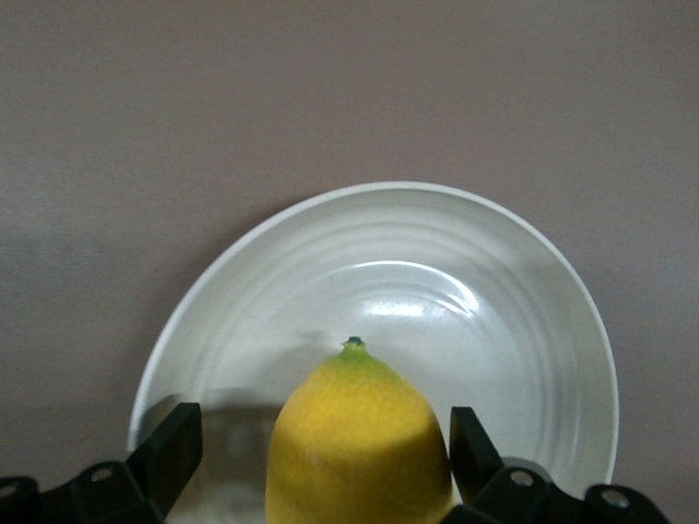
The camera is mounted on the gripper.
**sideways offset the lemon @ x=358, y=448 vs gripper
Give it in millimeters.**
12 mm to the right, roughly.

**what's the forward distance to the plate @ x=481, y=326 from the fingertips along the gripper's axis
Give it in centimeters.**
Looks like 2.2 cm.

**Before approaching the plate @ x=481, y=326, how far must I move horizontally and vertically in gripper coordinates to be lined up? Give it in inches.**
Move the gripper 2.6 in to the right and 1.4 in up.

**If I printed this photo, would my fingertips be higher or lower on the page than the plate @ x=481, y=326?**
In the photo, the fingertips appear lower than the plate @ x=481, y=326.

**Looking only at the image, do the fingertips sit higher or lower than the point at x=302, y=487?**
The fingertips are higher in the image.

